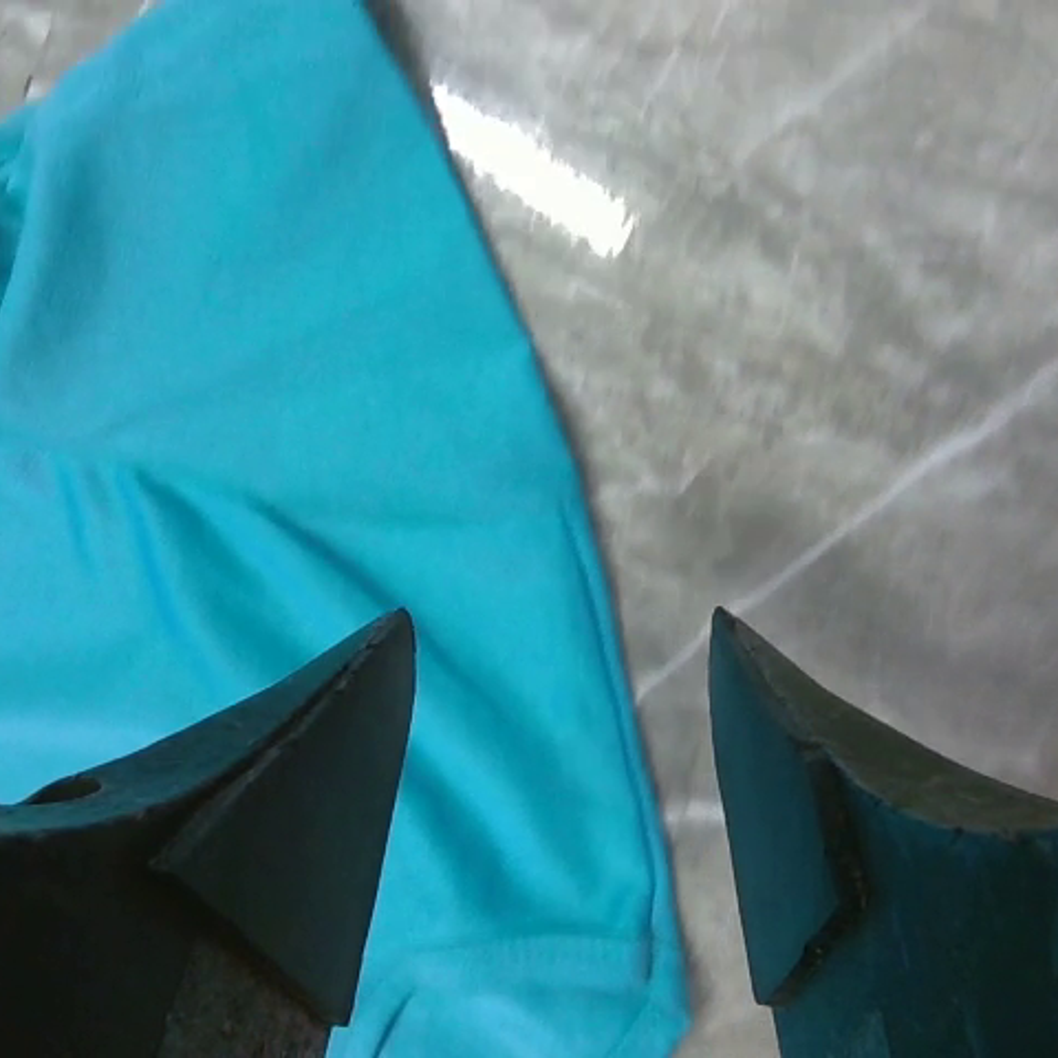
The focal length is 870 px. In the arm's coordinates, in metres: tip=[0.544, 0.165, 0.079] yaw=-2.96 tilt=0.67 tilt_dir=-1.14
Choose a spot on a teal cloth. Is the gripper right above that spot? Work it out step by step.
Teal cloth: at (225, 413)
Going straight down, the gripper lands at: (617, 544)
Error right in the picture ~ -0.096 m
Error up in the picture ~ 0.030 m
Picture right, in the arm's axes = (cos(yaw), sin(yaw)) = (cos(-2.96), sin(-2.96)) = (-0.984, -0.181)
Picture up, in the arm's axes = (-sin(yaw), cos(yaw)) = (0.181, -0.984)
Move = error right * picture right + error up * picture up = -0.096 * (-0.984, -0.181) + 0.030 * (0.181, -0.984) = (0.100, -0.012) m
Target = tip + move = (0.544, 0.165) + (0.100, -0.012) = (0.644, 0.153) m
Distance to move = sqrt(0.100**2 + (-0.012)**2) = 0.101 m
Lined up (within 0.02 m)? 0.101 >= 0.02, so no
